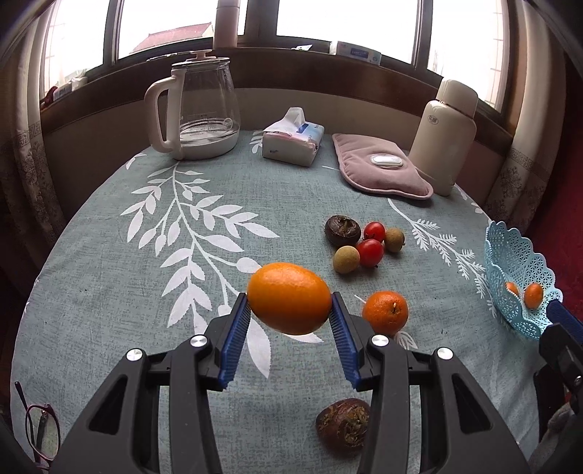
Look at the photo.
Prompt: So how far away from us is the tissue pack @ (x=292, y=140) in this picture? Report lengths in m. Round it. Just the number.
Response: 0.35

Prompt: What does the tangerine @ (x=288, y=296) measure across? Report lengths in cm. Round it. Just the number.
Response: 4

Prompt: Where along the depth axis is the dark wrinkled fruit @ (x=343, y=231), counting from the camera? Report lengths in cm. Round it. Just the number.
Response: 24

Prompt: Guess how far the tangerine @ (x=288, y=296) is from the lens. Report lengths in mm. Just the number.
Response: 103

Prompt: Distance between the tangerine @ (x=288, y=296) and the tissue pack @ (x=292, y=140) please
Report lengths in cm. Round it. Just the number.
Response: 32

